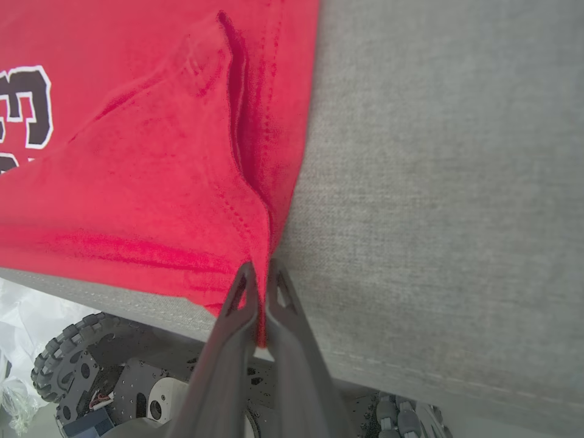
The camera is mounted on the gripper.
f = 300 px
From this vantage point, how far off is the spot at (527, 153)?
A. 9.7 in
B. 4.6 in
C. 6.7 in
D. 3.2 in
D
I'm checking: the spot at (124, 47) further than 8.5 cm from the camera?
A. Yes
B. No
A
